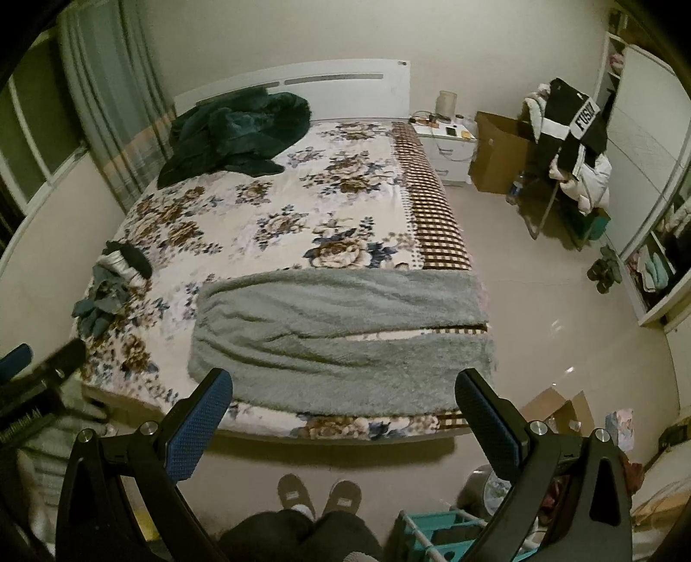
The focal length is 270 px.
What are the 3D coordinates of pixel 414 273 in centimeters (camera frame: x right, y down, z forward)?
(22.4, -6.2, 78.1)

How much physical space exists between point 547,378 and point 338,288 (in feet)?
3.829

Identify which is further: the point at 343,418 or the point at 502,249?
the point at 502,249

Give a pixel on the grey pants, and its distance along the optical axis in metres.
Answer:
(341,342), 0.684 metres

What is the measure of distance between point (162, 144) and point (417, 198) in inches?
75.13

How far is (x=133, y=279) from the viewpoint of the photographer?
0.813 meters

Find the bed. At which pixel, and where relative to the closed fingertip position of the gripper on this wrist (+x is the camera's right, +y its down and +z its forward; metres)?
(277, 225), offset (-0.241, -0.291, 0.822)

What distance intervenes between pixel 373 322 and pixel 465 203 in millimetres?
1480

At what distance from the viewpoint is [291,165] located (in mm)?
1207

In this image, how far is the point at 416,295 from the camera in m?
0.745

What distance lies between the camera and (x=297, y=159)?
48.94 inches

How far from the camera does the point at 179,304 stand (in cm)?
78.6

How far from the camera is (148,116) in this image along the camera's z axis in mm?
1213

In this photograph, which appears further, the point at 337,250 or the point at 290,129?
the point at 290,129

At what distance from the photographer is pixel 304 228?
0.931m

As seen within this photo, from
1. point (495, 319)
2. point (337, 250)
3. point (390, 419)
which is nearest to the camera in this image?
point (390, 419)

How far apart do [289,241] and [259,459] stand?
87.4 centimetres

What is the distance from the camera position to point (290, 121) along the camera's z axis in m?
1.381

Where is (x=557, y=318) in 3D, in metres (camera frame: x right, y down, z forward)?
(1.265, 0.145, 1.160)
